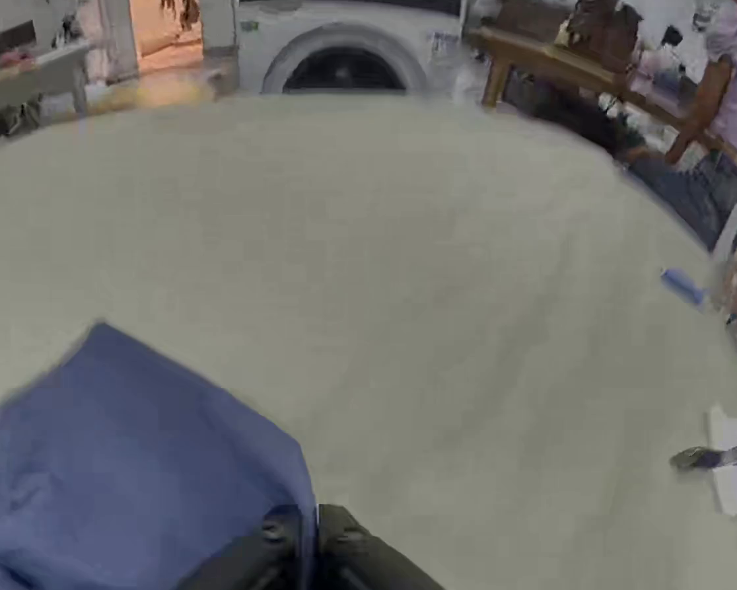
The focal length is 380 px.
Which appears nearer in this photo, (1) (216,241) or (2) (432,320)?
(2) (432,320)

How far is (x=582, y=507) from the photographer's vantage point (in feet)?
0.50

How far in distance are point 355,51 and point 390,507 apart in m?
1.06

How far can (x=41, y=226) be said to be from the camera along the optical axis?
0.898 ft

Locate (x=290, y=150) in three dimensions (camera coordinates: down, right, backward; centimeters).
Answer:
(-17.5, -8.7, -42.8)

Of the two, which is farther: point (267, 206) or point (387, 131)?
point (387, 131)

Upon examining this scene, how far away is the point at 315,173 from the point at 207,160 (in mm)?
134

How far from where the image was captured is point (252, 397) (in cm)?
16.2

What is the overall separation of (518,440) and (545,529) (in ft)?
0.16

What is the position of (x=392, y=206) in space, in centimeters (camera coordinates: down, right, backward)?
(-8.1, 2.3, -33.9)

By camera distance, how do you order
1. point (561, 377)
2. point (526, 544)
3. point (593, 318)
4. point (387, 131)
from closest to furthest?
point (526, 544), point (561, 377), point (593, 318), point (387, 131)

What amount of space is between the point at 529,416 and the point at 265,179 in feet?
1.03

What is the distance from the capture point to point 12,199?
1.058 ft

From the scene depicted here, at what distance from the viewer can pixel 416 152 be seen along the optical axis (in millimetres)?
463

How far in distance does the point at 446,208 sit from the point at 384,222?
75mm

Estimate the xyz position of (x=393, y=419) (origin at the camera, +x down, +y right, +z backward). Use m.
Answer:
(0.058, 0.013, -0.170)

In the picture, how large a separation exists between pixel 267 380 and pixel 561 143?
772 mm

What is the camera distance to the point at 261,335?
0.19 meters

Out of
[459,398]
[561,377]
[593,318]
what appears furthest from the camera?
[593,318]

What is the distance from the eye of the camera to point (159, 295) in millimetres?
218

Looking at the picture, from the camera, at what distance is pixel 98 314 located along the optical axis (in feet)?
0.63

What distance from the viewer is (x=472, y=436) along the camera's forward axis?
176mm

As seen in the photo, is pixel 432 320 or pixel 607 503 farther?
pixel 432 320
